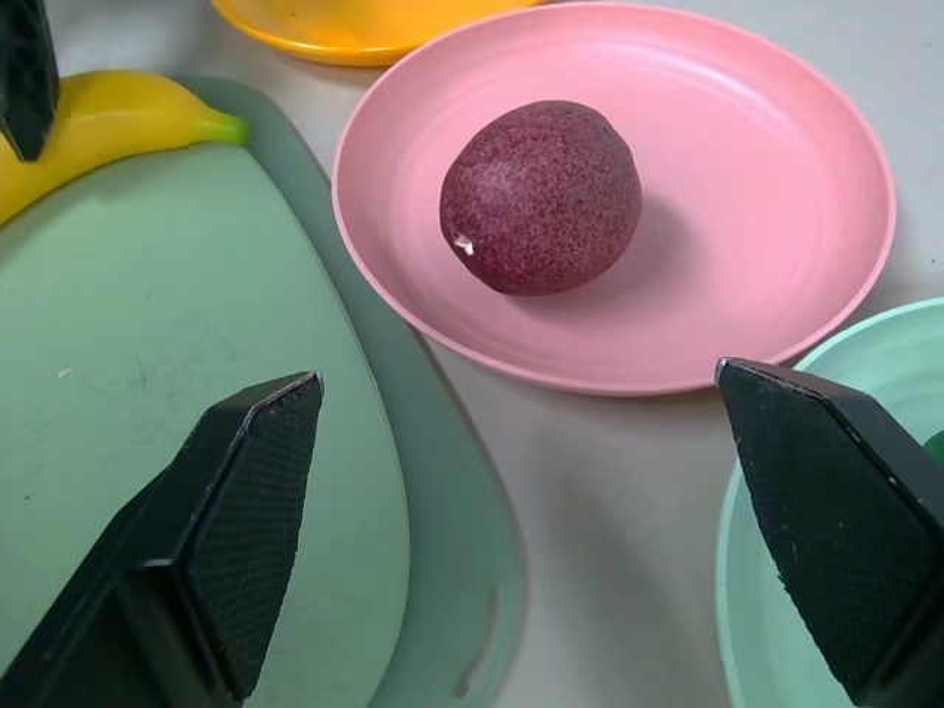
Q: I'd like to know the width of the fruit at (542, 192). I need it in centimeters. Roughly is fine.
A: Approximately 6cm.
